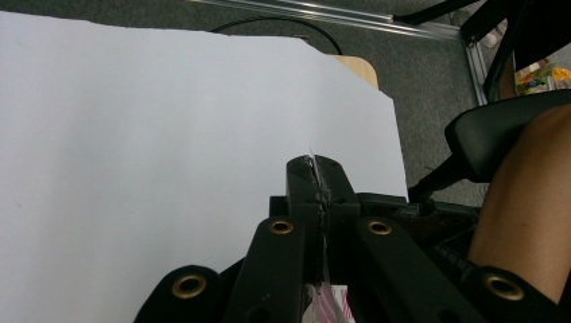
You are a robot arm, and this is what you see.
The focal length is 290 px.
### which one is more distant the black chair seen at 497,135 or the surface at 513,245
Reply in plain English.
Between the surface at 513,245 and the black chair seen at 497,135, the one that lies farther from the camera is the black chair seen at 497,135.

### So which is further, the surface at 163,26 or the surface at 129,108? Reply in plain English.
Of the surface at 163,26 and the surface at 129,108, the more remote from the camera is the surface at 163,26.

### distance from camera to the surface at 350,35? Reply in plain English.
From where the picture was taken, the surface at 350,35 is about 47.5 inches away.

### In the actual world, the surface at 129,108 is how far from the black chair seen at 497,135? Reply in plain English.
A straight line from the surface at 129,108 to the black chair seen at 497,135 would be 15.8 inches long.

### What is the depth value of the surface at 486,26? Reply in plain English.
The depth of the surface at 486,26 is 48.0 inches.

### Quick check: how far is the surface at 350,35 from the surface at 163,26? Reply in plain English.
Straight-line distance, the surface at 350,35 to the surface at 163,26: 28.9 inches.

